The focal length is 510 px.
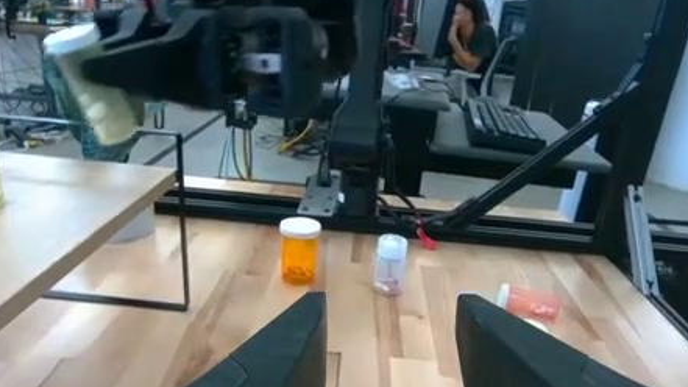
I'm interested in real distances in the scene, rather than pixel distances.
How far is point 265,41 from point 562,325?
41.9 centimetres

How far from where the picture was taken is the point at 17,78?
405.2cm

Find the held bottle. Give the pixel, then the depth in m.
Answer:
[80, 85], 0.278 m

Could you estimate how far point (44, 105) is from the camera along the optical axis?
4092 millimetres

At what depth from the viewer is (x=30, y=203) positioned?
349mm

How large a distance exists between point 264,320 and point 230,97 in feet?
0.833

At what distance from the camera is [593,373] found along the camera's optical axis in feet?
0.219

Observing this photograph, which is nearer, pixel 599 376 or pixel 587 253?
pixel 599 376

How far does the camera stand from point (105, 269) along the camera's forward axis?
559 millimetres

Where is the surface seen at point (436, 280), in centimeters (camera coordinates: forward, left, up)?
(59.5, -10.9, -10.3)

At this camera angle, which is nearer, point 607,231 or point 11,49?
point 607,231

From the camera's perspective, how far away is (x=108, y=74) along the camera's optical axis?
28.1cm

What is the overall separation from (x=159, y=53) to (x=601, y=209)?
2.005 feet

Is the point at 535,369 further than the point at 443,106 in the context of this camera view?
No

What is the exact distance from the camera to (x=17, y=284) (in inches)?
9.93

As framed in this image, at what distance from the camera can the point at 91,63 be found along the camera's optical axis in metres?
0.276

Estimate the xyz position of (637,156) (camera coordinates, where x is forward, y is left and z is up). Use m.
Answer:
(0.652, -0.380, 0.047)

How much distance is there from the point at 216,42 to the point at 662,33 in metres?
0.548
